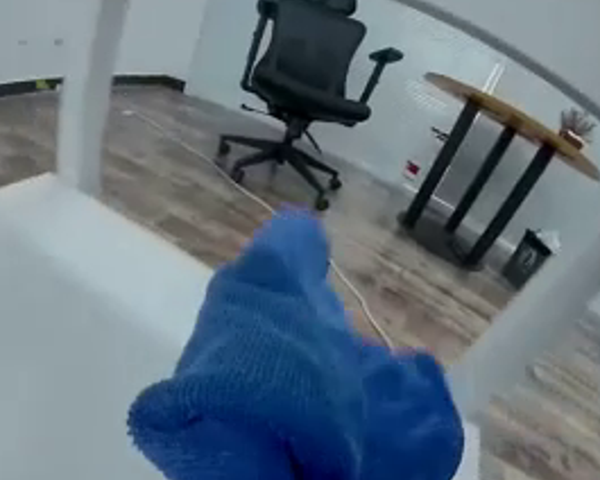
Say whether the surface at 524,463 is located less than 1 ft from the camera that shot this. No.
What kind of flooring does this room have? Wood-look planks
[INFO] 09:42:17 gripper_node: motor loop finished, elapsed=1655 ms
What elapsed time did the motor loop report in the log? 1655 ms
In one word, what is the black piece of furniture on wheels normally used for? Sitting
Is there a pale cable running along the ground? Yes, there is
